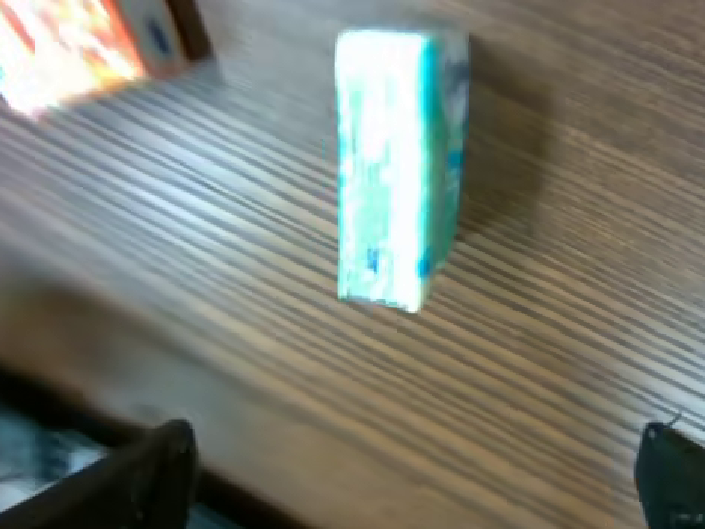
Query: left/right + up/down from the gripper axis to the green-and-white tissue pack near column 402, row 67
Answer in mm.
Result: Aligning the claw with the green-and-white tissue pack near column 402, row 67 in the gripper's own frame takes 3 mm left and 66 mm up.
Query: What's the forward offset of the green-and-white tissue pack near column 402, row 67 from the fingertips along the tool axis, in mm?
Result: The forward offset of the green-and-white tissue pack near column 402, row 67 from the gripper's fingertips along the tool axis is 50 mm.
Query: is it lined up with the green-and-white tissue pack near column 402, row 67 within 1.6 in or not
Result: Nope.
